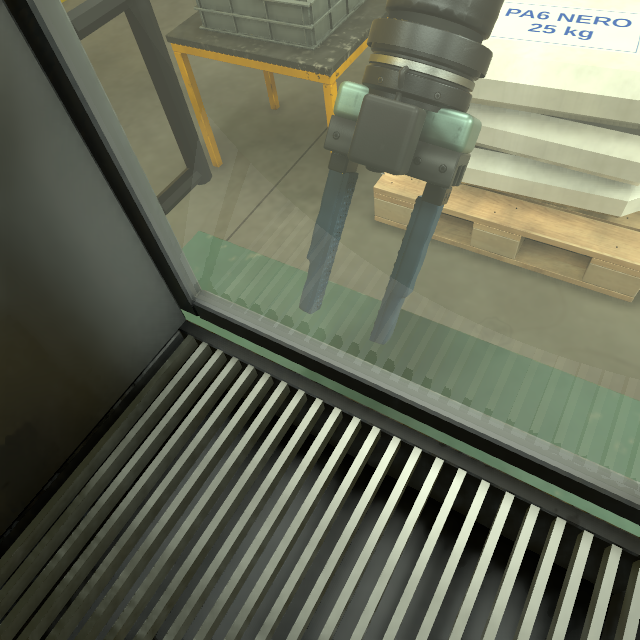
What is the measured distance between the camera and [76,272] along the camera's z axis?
238 millimetres

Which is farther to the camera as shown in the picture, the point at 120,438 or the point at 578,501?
the point at 578,501

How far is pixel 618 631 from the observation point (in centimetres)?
21.3

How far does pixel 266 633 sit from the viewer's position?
221 mm

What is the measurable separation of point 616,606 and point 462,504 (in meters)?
0.088

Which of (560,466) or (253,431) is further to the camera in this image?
(253,431)

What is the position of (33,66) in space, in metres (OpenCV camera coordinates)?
(-0.107, -0.095, 0.188)

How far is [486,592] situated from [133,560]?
19.1cm

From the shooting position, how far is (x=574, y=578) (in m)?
0.219

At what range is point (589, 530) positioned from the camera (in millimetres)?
230

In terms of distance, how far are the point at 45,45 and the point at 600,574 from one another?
0.314 meters

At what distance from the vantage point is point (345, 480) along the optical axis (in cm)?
25.5

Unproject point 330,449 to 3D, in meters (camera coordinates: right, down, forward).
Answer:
(0.007, 0.087, 0.338)

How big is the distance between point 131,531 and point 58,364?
91 millimetres

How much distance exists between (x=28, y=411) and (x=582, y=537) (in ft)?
0.876

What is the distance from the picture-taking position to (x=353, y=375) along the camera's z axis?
0.866ft

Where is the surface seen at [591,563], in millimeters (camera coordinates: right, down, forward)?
(138, 124, 256)

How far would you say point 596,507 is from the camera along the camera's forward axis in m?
0.317

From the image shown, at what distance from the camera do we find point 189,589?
0.980 feet

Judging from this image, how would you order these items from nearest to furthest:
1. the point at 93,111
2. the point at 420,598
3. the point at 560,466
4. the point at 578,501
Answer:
1. the point at 93,111
2. the point at 560,466
3. the point at 420,598
4. the point at 578,501

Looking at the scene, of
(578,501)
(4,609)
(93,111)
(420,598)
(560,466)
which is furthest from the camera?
(578,501)

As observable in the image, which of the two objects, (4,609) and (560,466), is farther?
(4,609)

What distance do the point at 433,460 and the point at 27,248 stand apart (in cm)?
21.6
